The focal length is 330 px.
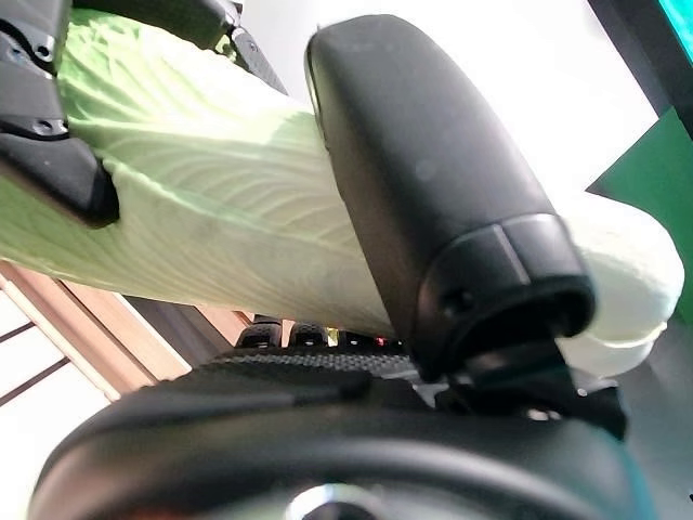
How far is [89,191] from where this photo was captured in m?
0.12

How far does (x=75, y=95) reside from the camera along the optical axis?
127 mm

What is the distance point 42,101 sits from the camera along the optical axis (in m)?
0.12

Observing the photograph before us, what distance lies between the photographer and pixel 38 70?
0.378 ft

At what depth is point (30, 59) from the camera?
0.373 ft

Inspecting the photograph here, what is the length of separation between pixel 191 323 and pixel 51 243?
387 mm

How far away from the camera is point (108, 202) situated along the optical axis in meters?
0.13

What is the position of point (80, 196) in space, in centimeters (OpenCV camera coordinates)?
(-9.6, -2.0, 12.0)

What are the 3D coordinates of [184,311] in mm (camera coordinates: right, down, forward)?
(-238, 90, 496)

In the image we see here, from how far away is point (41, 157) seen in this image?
0.12m

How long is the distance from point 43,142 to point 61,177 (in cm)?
1.3

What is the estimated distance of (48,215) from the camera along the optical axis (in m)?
0.14

